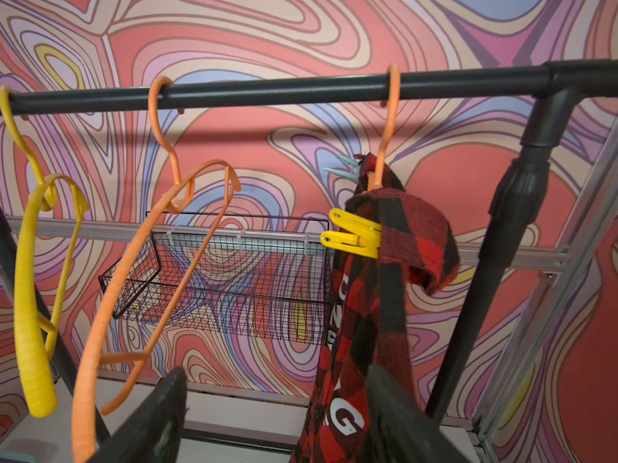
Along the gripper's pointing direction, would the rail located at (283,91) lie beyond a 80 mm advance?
yes

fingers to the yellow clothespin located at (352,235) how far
The distance from the fingertips to the yellow clothespin located at (352,235) is 0.102 m.

